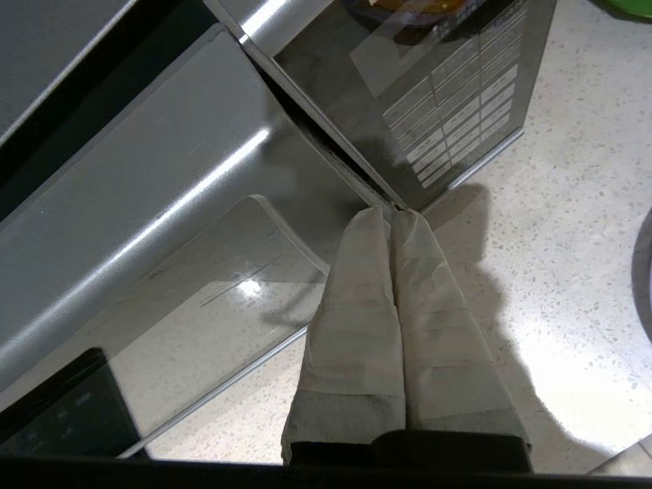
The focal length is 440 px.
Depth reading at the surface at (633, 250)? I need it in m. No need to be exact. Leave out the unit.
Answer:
0.31
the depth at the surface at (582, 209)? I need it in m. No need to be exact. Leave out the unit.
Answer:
0.32
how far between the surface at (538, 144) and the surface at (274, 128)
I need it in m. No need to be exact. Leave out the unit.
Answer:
0.29
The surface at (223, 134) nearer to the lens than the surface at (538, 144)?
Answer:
yes
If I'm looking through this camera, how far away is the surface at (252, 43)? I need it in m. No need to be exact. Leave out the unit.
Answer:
0.11
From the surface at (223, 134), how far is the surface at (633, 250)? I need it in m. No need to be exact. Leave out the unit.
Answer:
0.32
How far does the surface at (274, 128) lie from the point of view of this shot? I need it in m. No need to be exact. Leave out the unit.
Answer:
0.11
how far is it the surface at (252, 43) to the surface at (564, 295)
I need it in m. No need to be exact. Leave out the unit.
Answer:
0.31
